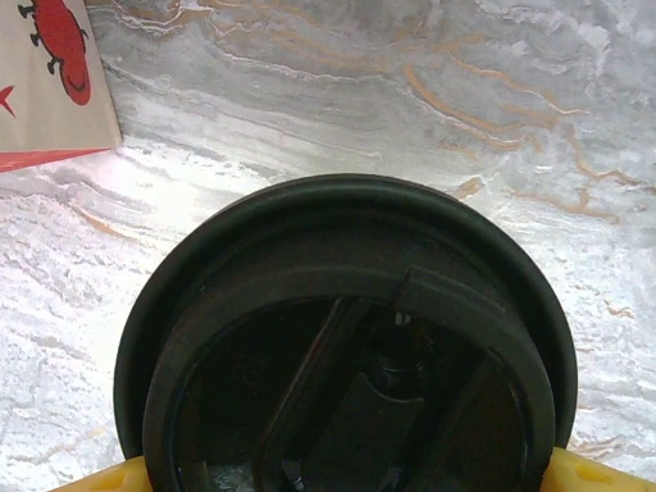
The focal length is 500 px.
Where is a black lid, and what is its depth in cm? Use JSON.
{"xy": [347, 352], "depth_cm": 7.8}
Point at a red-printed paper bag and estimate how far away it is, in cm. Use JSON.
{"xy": [21, 96], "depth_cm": 13.3}
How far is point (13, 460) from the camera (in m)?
0.224
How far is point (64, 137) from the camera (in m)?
0.152
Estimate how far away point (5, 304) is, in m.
0.202
